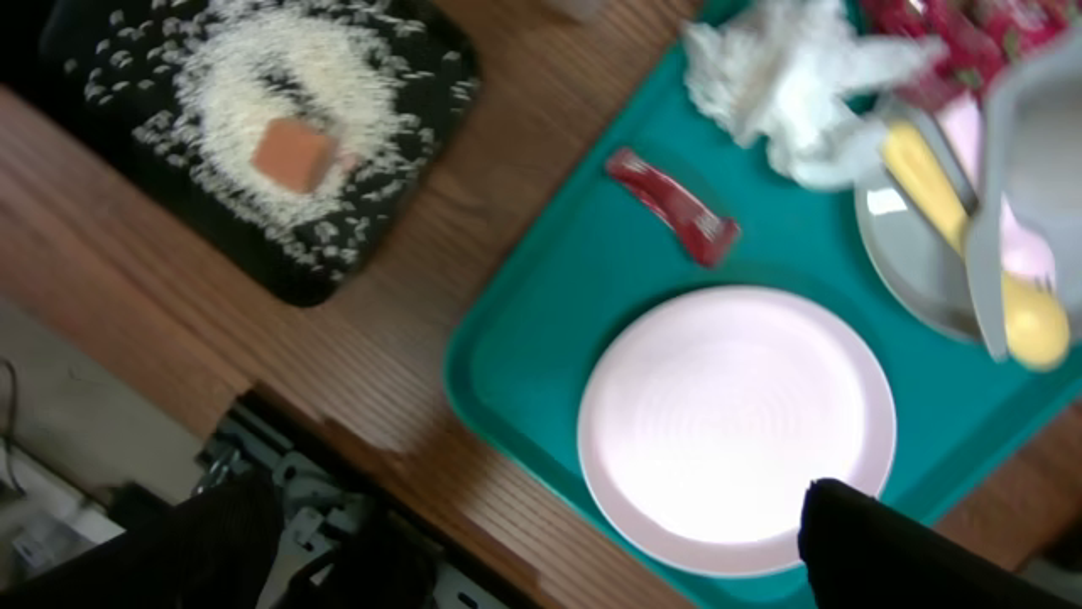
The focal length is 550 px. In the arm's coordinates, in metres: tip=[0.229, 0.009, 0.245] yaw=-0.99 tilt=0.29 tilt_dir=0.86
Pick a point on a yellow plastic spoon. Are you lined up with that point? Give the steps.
Yellow plastic spoon: pixel (1035, 315)
Spot straight below the gripper: (575, 289)
Error right in the image ≈ 0.250 m
Error up in the image ≈ -0.005 m
Image right, in the arm's axes = (cos(yaw), sin(yaw)) = (cos(-0.99), sin(-0.99)) = (0.549, -0.836)
Image up, in the arm's axes = (-sin(yaw), cos(yaw)) = (0.836, 0.549)
Move = error right · image right + error up · image up = 0.250 · (0.549, -0.836) + (-0.005) · (0.836, 0.549) = (0.133, -0.212) m
New position = tip + move = (0.229, 0.009) + (0.133, -0.212) = (0.362, -0.203) m
Distance to move = √(0.133² + (-0.212)²) = 0.250 m
Lined up (within 0.02 m)? 0.250 ≥ 0.02, so no
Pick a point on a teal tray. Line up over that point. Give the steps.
Teal tray: pixel (599, 263)
Spot straight below the gripper: (575, 289)
Error right in the image ≈ 0.015 m
Error up in the image ≈ 0.017 m
Image right, in the arm's axes = (cos(yaw), sin(yaw)) = (cos(-0.99), sin(-0.99)) = (0.549, -0.836)
Image up, in the arm's axes = (-sin(yaw), cos(yaw)) = (0.836, 0.549)
Move = error right · image right + error up · image up = 0.015 · (0.549, -0.836) + 0.017 · (0.836, 0.549) = (0.022, -0.003) m
New position = tip + move = (0.229, 0.009) + (0.022, -0.003) = (0.251, 0.006) m
Distance to move = √(0.022² + (-0.003)²) = 0.022 m
Already lined up (within 0.02 m)? 0.022 ≥ 0.02, so no
